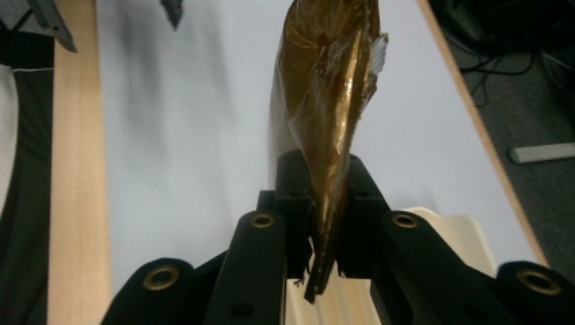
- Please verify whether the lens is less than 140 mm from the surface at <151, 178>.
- no
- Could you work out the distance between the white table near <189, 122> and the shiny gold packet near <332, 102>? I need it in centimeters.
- 29.9 cm
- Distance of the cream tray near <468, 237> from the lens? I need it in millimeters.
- 283 mm
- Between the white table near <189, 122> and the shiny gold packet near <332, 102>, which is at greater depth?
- the white table
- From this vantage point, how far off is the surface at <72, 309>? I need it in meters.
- 0.271 m
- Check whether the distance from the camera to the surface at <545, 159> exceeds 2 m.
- no
